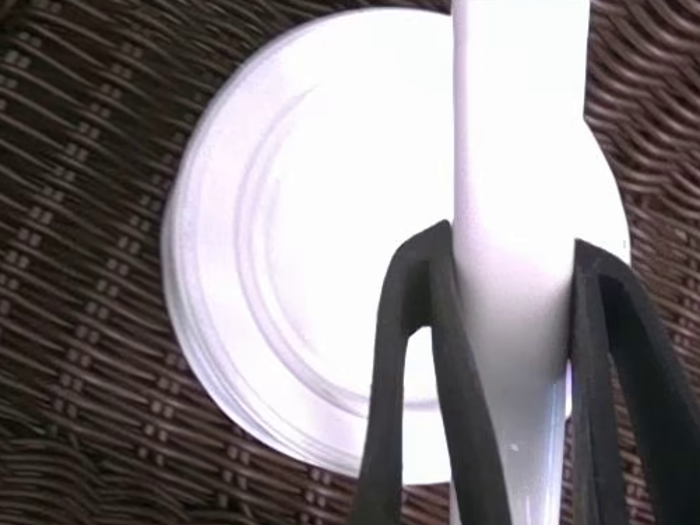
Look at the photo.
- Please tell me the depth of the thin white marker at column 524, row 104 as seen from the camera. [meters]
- I'd estimate 0.102 m.
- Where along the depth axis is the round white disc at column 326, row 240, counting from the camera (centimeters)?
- Roughly 21.1 cm.
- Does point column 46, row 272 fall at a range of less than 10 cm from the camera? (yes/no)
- no
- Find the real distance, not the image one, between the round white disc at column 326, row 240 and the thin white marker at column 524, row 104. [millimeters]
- Just about 113 mm.
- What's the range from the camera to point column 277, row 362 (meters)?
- Somewhere near 0.194 m.
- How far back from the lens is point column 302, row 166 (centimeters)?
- Approximately 20.7 cm.
